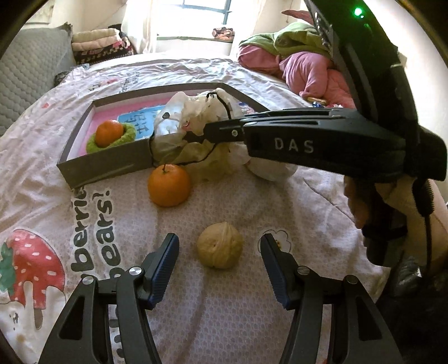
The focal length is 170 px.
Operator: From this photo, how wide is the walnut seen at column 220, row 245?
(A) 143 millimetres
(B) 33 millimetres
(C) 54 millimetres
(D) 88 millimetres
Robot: B
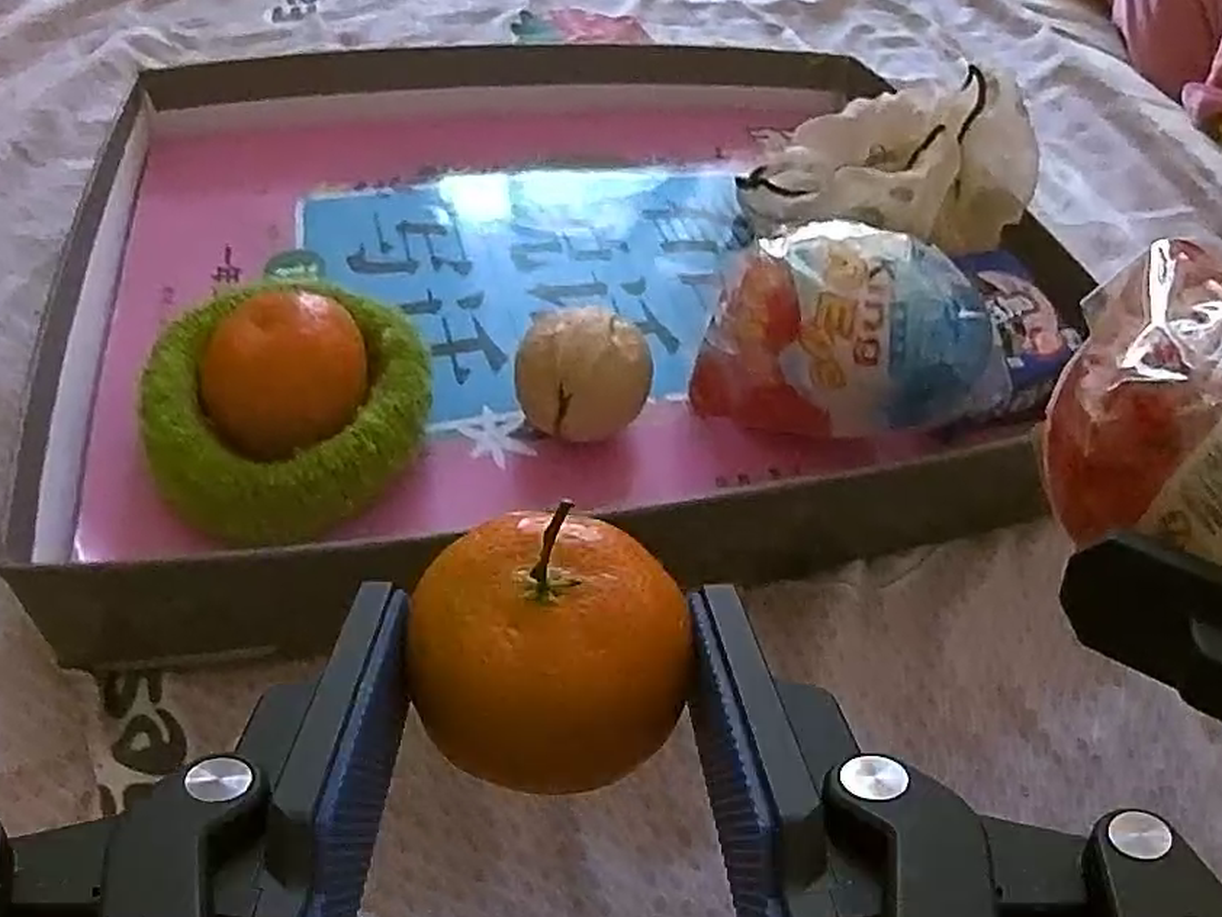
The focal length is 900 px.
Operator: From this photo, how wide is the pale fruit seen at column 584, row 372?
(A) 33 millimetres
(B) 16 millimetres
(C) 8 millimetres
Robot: A
